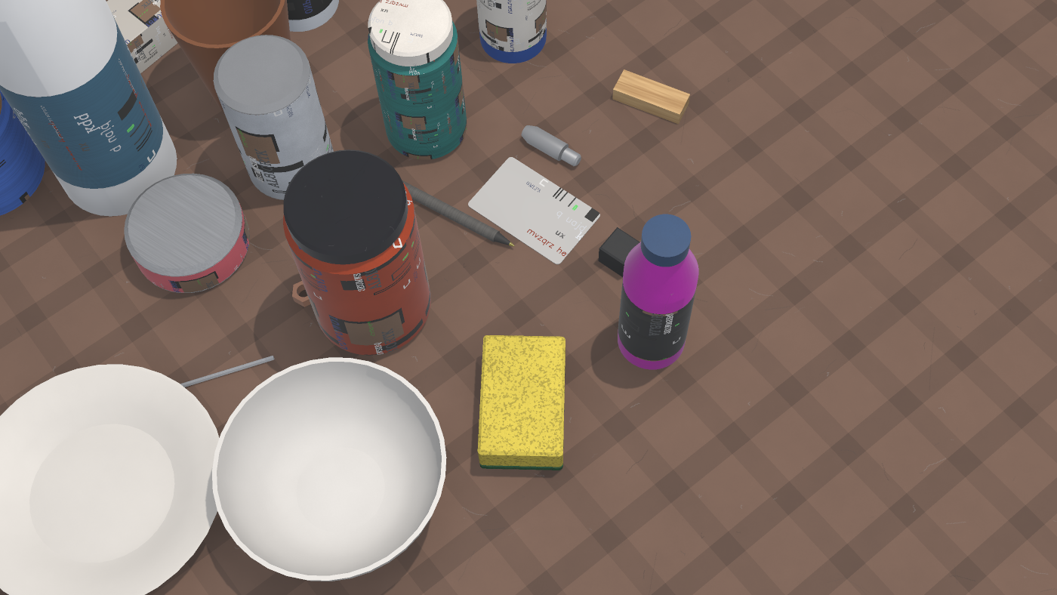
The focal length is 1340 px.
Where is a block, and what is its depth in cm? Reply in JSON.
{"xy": [616, 251], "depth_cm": 96.0}
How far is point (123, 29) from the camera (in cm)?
103.6
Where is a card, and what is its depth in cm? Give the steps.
Location: (534, 210)
Edges: (488, 179), (579, 239)
Size in the image = √((579 − 488)² + (239 − 179)²) = 109 px
True size ≈ 8.5 cm
Depth = focal length × true size / size in the image = 1340 × 8.5 / 109 = 104.5 cm
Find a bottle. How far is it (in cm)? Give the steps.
Location: (657, 294)
Edges: (622, 287), (694, 296)
Size in the image = √((694 − 622)² + (296 − 287)²) = 73 px
True size ≈ 4.6 cm
Depth = focal length × true size / size in the image = 1340 × 4.6 / 73 = 84.4 cm
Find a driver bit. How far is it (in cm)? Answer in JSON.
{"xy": [227, 371], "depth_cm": 94.5}
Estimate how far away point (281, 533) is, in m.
0.88
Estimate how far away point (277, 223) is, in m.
1.00
